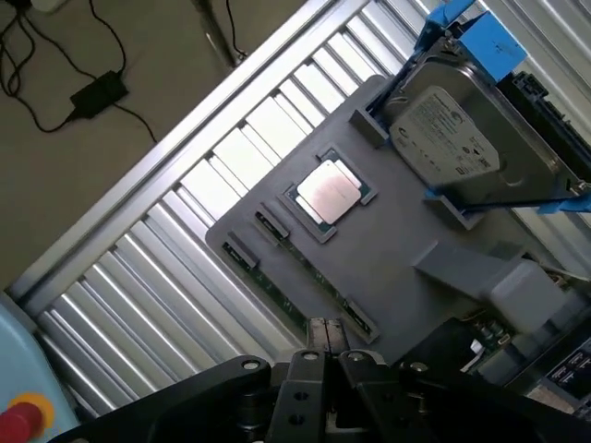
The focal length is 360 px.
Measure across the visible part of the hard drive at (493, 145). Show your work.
Real span ≈ 10.1 cm
Endpoints: (416, 60), (543, 201)
Span in pixels = sqrt((543 - 416)^2 + (201 - 60)^2) = 190 px
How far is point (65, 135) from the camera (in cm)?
115.8
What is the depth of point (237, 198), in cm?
31.8
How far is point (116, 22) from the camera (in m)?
1.138
